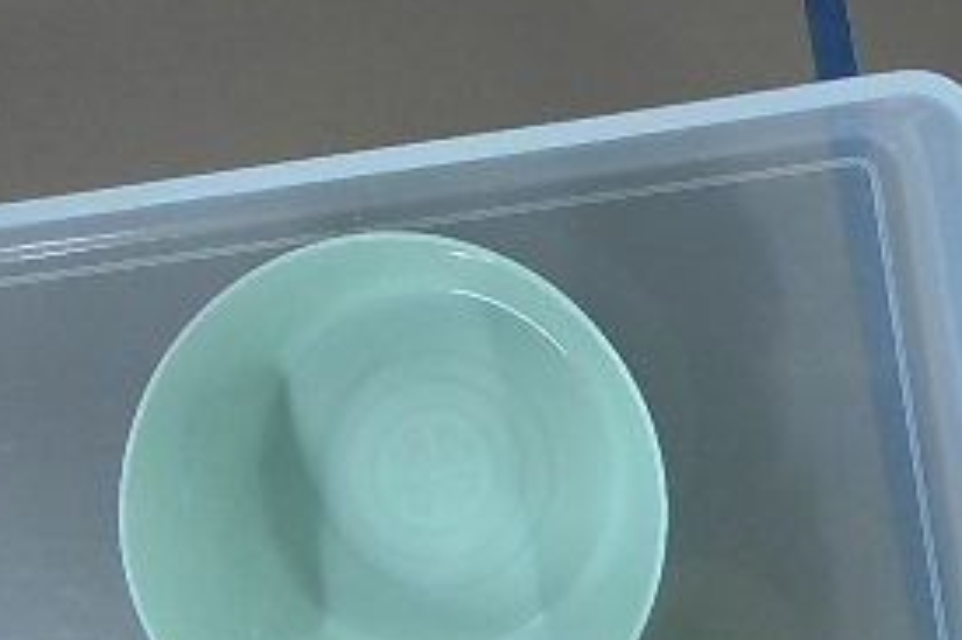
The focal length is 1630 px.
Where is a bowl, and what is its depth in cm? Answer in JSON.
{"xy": [397, 480], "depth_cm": 39.1}
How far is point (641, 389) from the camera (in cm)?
39.1
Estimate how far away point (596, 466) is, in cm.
38.9
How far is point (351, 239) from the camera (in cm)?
38.5
